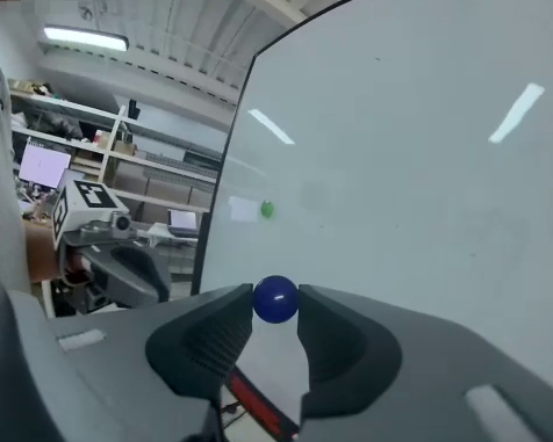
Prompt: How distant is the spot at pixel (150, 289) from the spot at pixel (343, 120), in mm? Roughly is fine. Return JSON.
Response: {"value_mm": 313}

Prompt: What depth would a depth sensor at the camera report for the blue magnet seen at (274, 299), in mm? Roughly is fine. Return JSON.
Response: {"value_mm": 110}

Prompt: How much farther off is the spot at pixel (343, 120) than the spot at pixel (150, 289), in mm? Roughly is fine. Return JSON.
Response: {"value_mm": 86}

